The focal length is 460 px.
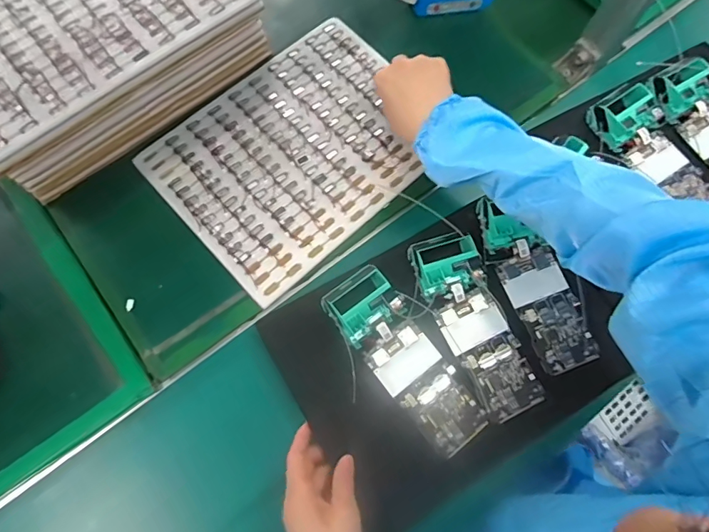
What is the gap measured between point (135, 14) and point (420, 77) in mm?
299

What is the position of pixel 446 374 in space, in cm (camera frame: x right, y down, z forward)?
(9.4, 11.1, 46.8)

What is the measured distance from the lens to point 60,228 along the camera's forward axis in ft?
1.661

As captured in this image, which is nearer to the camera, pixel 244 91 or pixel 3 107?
pixel 3 107

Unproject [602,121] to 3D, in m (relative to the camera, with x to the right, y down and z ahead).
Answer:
(0.295, -0.172, 0.545)

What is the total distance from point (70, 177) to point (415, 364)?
42.7 centimetres

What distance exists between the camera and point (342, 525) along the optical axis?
38.3 centimetres

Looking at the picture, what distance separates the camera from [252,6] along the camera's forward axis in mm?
500

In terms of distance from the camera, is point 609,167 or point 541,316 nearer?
point 609,167

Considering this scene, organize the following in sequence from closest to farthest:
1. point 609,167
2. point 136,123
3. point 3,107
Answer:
point 609,167 → point 3,107 → point 136,123

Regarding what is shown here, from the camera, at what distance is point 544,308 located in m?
0.493

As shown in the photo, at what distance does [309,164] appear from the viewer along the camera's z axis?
20.91 inches

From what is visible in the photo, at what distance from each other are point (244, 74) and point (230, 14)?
0.084 metres

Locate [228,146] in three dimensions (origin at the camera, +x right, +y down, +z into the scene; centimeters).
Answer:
(-14.7, -14.0, 53.5)

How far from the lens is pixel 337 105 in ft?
1.827

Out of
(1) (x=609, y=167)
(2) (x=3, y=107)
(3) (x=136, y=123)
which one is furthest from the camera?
(3) (x=136, y=123)

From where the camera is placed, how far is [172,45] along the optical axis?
0.469 meters

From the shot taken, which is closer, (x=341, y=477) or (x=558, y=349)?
(x=341, y=477)

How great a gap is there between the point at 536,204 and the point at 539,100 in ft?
0.883

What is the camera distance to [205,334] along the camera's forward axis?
1.592 feet

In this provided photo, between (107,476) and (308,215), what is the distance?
2.733 ft

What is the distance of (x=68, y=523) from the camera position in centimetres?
91.3

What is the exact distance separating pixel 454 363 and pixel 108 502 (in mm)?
884
